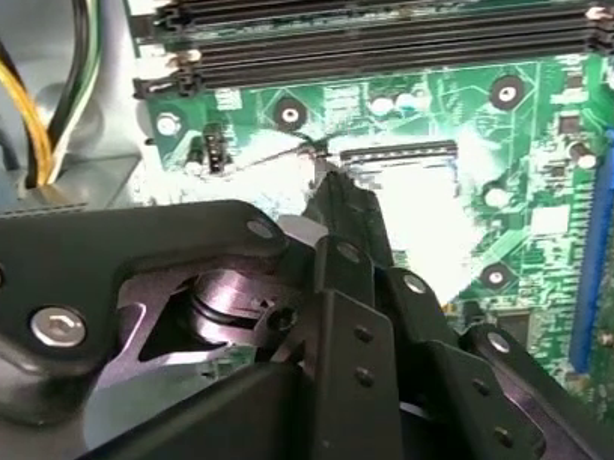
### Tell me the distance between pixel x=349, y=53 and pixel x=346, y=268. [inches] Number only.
4.1

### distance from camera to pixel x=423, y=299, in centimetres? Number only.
12.5

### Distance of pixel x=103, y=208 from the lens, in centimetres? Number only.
19.0

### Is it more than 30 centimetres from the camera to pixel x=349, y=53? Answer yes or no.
no

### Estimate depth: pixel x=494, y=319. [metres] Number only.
0.251

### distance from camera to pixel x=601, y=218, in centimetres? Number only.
21.9

